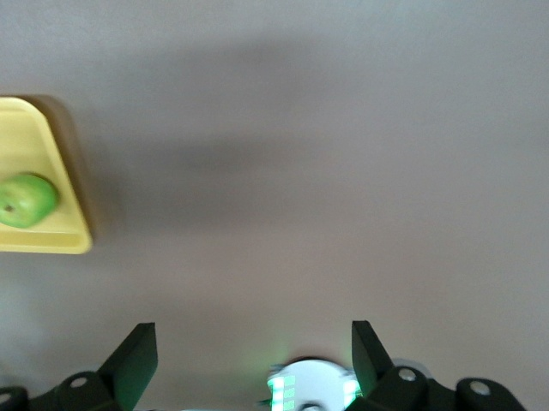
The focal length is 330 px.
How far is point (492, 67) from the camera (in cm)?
39.1
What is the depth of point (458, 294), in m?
0.570
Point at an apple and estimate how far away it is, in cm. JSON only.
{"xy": [29, 197], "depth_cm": 49.0}
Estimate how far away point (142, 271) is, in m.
0.619
